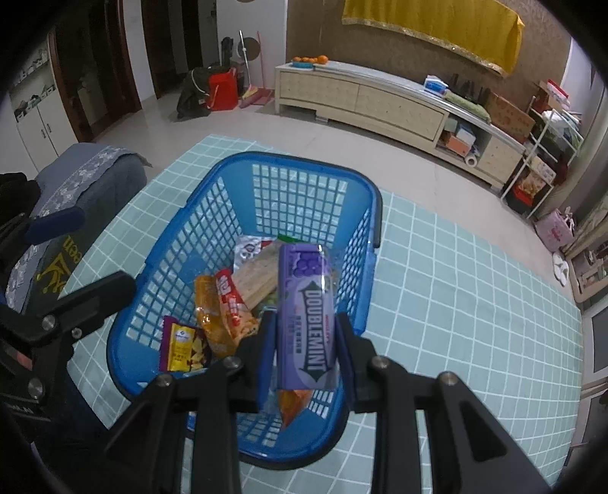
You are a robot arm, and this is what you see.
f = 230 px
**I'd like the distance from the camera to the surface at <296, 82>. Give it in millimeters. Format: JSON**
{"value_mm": 1107}

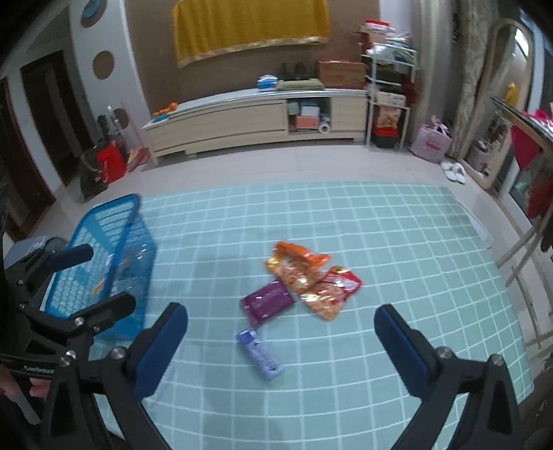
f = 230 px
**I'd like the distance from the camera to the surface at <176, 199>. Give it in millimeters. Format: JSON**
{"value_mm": 526}

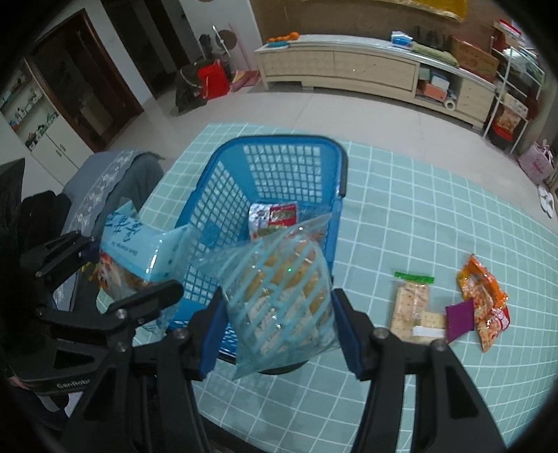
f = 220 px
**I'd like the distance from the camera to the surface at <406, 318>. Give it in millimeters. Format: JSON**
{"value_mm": 221}

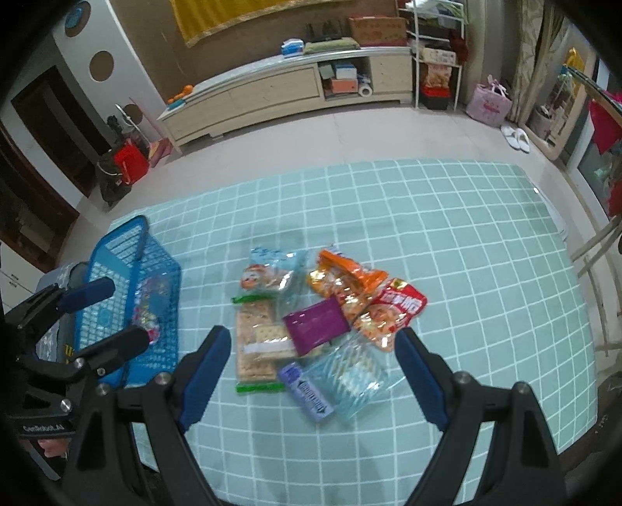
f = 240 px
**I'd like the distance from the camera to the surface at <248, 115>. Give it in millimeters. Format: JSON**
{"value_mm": 1259}

